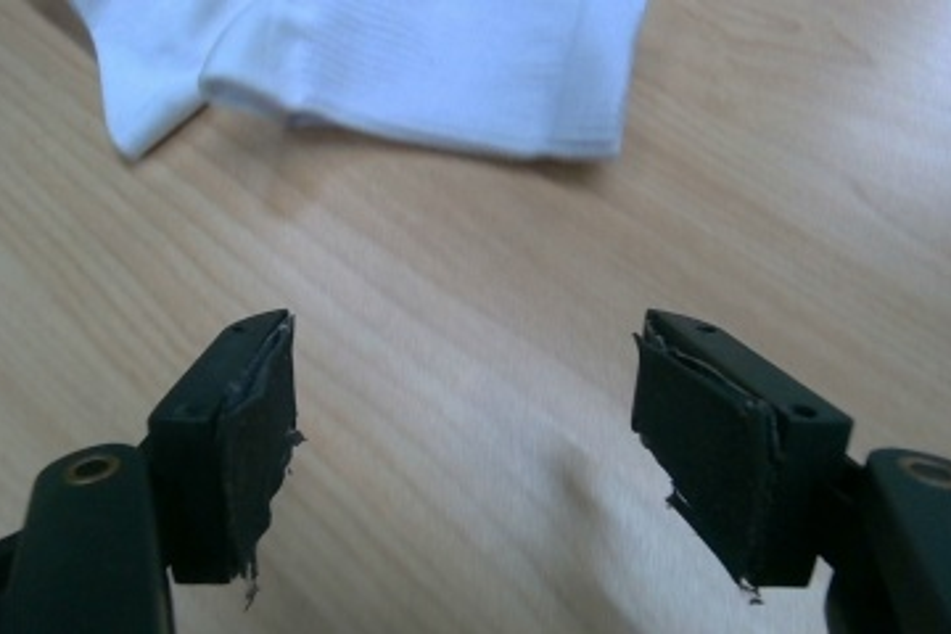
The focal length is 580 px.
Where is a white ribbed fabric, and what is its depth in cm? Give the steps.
Position in the image: (387, 67)
Endpoints: (101, 80), (630, 80)
Apparent size = 630 − 101 = 529 px
Physical size ≈ 17.7 cm
Depth = focal length × physical size ÷ apparent size = 580 × 17.7 ÷ 529 = 19.4 cm
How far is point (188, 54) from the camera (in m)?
0.205
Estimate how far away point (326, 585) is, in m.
0.134
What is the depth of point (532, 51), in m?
0.185
